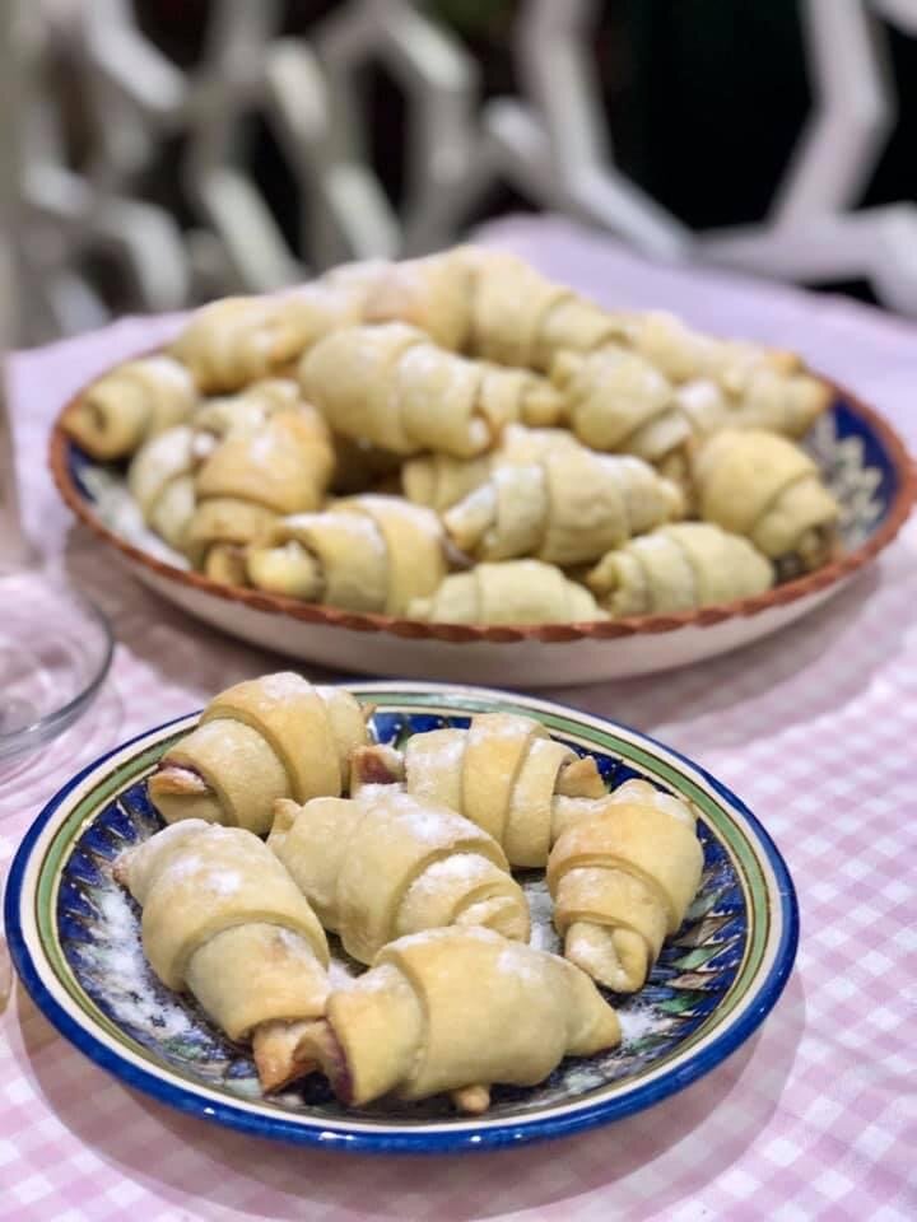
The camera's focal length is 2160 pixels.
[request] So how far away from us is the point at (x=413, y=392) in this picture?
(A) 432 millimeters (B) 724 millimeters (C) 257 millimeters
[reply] (B) 724 millimeters
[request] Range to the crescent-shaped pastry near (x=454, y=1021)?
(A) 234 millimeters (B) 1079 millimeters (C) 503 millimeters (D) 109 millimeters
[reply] (C) 503 millimeters
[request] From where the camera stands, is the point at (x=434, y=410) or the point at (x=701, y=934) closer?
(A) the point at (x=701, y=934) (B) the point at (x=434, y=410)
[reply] (A) the point at (x=701, y=934)
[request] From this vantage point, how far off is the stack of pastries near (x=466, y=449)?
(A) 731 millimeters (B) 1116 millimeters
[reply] (A) 731 millimeters
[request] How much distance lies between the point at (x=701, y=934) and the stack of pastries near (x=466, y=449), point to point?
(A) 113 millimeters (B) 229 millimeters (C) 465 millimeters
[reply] (B) 229 millimeters
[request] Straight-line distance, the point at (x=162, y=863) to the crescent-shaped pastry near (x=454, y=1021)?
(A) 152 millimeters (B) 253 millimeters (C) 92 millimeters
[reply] (C) 92 millimeters
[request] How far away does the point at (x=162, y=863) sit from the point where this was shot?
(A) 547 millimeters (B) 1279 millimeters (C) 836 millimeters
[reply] (A) 547 millimeters
